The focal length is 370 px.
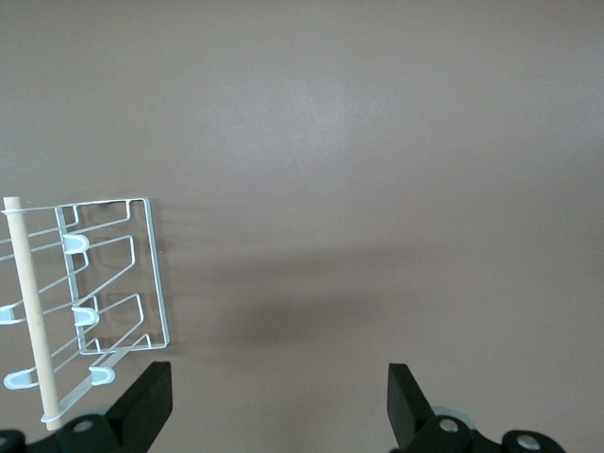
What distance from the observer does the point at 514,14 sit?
489 mm

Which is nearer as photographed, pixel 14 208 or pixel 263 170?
pixel 14 208

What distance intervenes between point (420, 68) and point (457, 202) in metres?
0.194

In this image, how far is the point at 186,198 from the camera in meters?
0.524

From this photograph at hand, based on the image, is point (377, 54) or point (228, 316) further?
point (228, 316)

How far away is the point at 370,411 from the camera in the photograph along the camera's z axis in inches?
22.67

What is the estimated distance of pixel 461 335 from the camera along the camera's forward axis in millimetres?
558

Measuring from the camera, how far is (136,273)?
0.541 meters

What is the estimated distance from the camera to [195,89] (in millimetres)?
502

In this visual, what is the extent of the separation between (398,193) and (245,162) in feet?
0.729

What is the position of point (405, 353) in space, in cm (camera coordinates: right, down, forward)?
(15.5, 18.9, 56.1)

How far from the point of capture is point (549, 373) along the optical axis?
1.863ft

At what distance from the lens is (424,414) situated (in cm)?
11.4

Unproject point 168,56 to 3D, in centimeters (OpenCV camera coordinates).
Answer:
(-18.6, -23.8, 49.5)

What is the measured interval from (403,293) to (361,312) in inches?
2.69

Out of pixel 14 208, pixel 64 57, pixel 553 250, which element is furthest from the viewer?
pixel 553 250

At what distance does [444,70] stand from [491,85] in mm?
70

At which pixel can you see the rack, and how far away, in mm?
(114, 283), 544 mm
